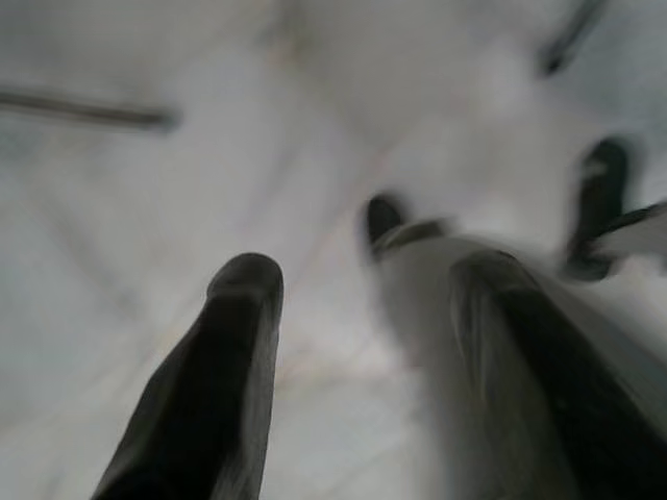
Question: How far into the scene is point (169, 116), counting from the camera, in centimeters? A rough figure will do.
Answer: Depth: 58 cm.

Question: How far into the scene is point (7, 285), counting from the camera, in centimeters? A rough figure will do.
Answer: Depth: 69 cm.

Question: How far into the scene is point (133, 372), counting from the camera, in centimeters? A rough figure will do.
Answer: Depth: 70 cm.

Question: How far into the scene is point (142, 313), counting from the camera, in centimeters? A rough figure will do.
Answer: Depth: 66 cm.

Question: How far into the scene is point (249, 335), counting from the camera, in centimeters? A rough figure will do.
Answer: Depth: 7 cm.

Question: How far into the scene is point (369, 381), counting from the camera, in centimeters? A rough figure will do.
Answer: Depth: 66 cm.

